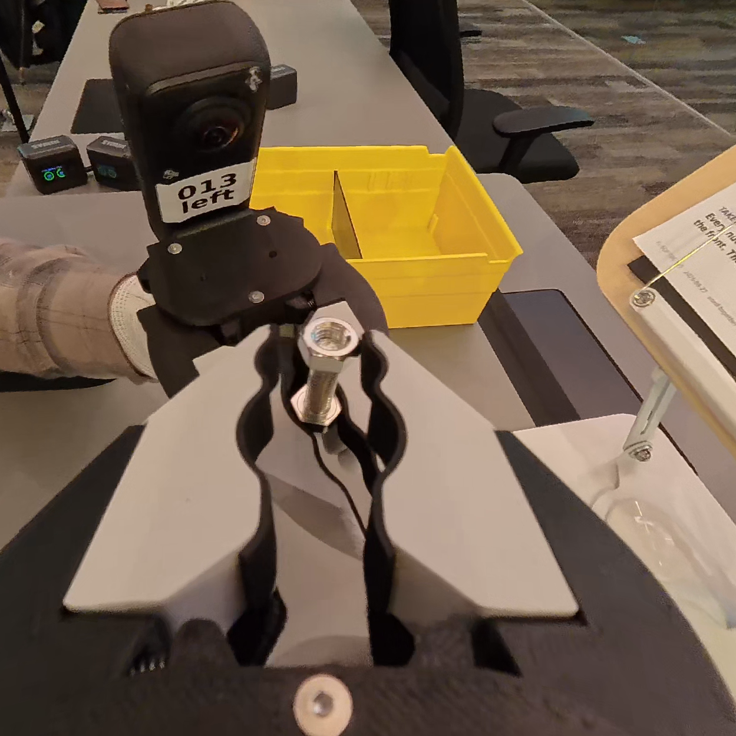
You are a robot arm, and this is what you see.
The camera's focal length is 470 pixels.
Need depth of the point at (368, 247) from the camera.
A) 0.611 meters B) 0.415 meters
A
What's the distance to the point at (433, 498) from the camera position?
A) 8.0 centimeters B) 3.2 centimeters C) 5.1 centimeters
A
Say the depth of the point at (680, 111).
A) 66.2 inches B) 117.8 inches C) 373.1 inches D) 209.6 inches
B
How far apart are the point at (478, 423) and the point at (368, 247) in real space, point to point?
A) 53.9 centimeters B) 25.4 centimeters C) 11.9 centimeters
A
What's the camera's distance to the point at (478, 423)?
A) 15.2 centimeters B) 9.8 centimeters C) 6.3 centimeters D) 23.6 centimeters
B
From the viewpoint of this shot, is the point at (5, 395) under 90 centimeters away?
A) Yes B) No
A
